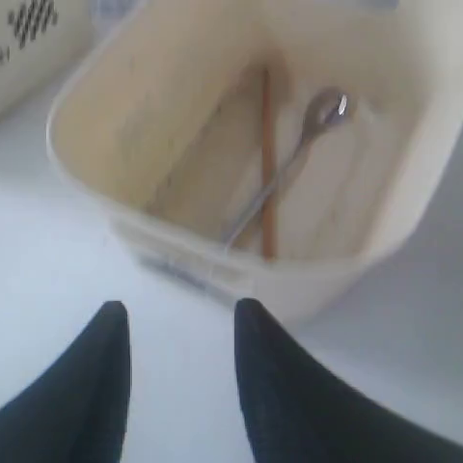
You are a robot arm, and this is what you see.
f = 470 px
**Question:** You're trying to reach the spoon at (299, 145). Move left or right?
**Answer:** right

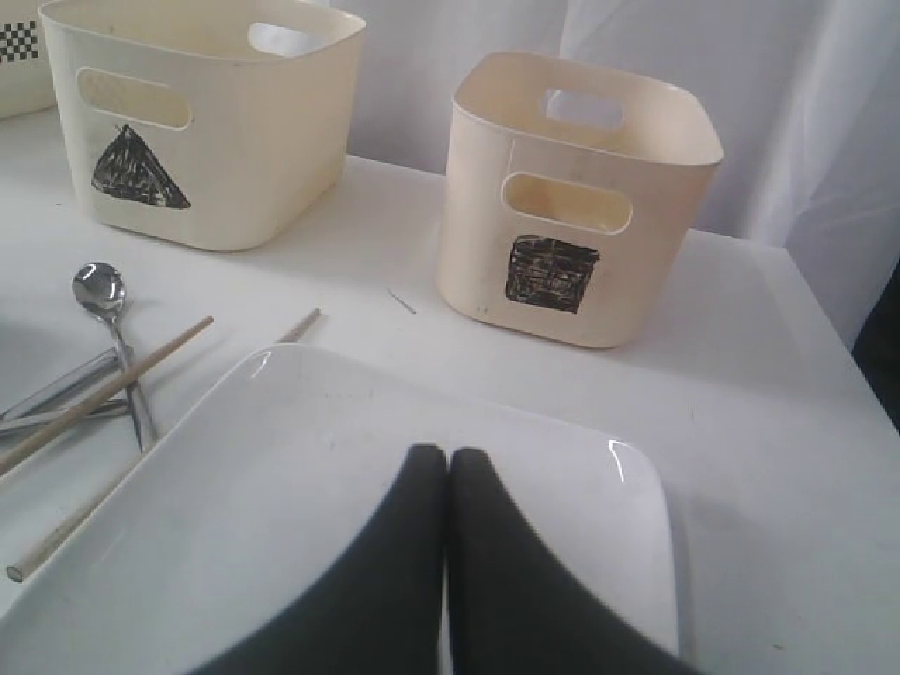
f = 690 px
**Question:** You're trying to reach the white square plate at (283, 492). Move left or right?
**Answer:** left

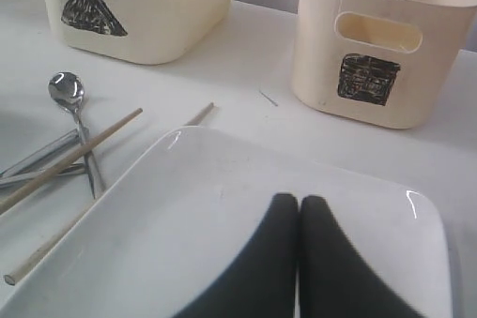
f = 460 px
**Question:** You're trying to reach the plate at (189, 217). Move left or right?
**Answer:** left

